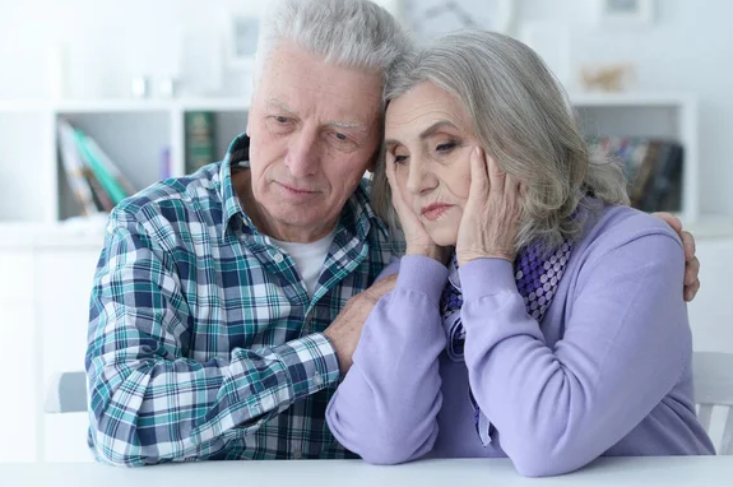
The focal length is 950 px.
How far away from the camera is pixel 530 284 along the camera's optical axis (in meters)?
1.40

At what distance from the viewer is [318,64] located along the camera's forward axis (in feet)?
5.13

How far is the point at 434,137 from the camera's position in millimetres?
1476

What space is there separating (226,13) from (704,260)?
1.90 meters

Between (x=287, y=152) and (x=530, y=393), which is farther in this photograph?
(x=287, y=152)

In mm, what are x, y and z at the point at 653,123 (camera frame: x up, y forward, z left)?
(454, 3563, -1080)

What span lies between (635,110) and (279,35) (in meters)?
2.29

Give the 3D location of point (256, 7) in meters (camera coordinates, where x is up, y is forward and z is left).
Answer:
(0.87, 3.47, 0.40)

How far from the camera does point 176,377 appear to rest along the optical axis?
4.44 ft

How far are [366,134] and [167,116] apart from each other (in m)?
2.06

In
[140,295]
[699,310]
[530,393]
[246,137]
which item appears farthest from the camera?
[699,310]

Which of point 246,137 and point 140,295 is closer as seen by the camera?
point 140,295

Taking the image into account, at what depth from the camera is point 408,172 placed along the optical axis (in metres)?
1.54

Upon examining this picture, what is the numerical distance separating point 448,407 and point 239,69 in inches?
90.8

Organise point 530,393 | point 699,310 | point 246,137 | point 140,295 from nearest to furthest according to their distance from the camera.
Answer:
1. point 530,393
2. point 140,295
3. point 246,137
4. point 699,310

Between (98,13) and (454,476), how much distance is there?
2.76 meters

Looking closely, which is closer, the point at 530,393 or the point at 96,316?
the point at 530,393

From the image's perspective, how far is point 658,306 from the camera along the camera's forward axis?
125 cm

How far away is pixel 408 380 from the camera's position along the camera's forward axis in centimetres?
135

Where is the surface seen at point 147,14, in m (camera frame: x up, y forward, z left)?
(0.84, 3.46, 0.80)

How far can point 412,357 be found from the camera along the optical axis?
1366mm

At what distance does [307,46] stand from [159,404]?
633mm

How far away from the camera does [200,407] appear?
1340mm
